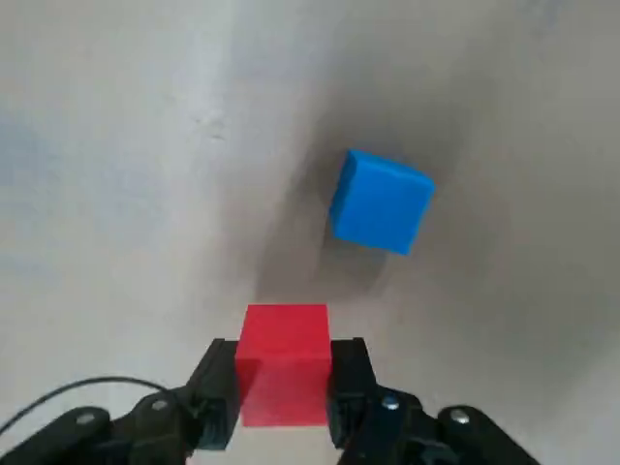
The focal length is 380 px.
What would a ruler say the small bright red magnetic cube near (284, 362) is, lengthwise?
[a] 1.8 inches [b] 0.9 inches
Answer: [a]
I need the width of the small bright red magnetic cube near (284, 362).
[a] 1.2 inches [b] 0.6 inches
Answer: [a]
